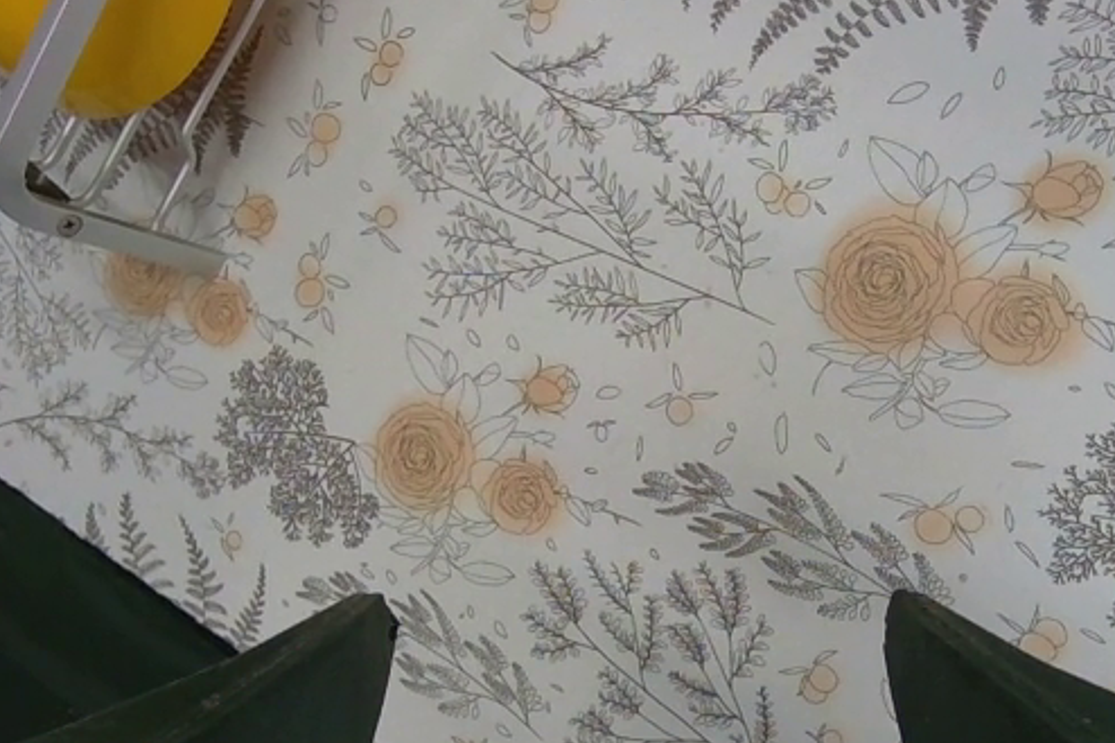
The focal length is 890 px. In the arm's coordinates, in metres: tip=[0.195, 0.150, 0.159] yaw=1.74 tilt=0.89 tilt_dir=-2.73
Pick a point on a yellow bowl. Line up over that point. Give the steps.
Yellow bowl: pixel (163, 14)
Where the gripper would land: (770, 548)
Error right in the image ≈ -0.171 m
Error up in the image ≈ 0.162 m
Image right, in the arm's axes = (cos(yaw), sin(yaw)) = (cos(1.74), sin(1.74)) = (-0.168, 0.986)
Image up, in the arm's axes = (-sin(yaw), cos(yaw)) = (-0.986, -0.168)
Move = error right * image right + error up * image up = -0.171 * (-0.168, 0.986) + 0.162 * (-0.986, -0.168) = (-0.131, -0.196) m
New position = tip + move = (0.195, 0.150) + (-0.131, -0.196) = (0.064, -0.046) m
Distance to move = sqrt((-0.131)^2 + (-0.196)^2) = 0.236 m
Lined up to begin with (within 0.02 m)? 0.236 >= 0.02, so no
